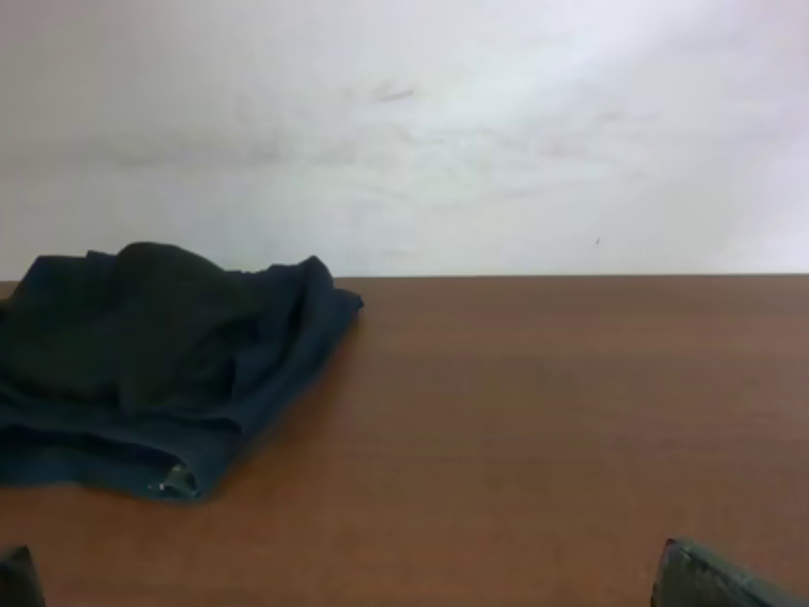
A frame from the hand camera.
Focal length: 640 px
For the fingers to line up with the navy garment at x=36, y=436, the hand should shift 19.5 centimeters to the left.
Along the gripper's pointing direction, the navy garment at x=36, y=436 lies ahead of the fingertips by 25.4 centimeters.
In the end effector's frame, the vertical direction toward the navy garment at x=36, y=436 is down.
